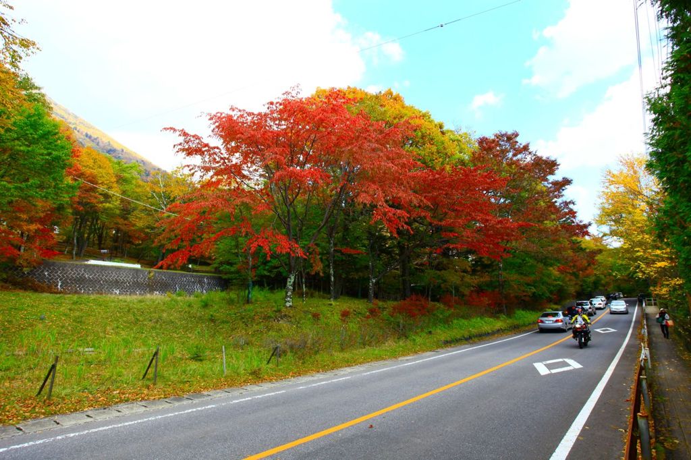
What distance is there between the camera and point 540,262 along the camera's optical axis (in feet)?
101

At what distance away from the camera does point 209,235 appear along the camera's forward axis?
54.3 feet

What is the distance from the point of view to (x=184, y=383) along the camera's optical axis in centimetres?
920

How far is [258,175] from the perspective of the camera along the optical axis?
16.5 metres

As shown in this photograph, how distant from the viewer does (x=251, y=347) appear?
13.8 meters

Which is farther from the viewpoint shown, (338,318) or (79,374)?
(338,318)

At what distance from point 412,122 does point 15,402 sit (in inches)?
685

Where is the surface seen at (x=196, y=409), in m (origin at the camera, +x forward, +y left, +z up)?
(7.11, 2.82, -3.40)

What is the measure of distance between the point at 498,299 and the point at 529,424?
25090 mm

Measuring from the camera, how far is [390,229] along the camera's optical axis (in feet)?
59.7

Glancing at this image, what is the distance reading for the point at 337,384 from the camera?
9375mm

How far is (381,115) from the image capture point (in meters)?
21.9

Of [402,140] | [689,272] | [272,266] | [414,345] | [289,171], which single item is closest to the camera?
[689,272]

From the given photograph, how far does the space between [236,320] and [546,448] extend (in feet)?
47.5

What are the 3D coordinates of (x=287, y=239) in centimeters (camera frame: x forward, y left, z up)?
(1584, 246, -38)

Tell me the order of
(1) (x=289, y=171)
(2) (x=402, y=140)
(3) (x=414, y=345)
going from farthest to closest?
(2) (x=402, y=140) → (3) (x=414, y=345) → (1) (x=289, y=171)

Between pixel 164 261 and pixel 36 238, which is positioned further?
pixel 36 238

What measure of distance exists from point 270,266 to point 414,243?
967 centimetres

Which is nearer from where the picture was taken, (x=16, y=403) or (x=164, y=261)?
(x=16, y=403)

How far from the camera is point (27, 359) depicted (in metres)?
10.6

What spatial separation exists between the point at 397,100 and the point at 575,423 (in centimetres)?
2249

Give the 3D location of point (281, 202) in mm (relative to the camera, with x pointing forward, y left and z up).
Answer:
(20219, 3435, 1508)

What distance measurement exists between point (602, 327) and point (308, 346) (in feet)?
80.3
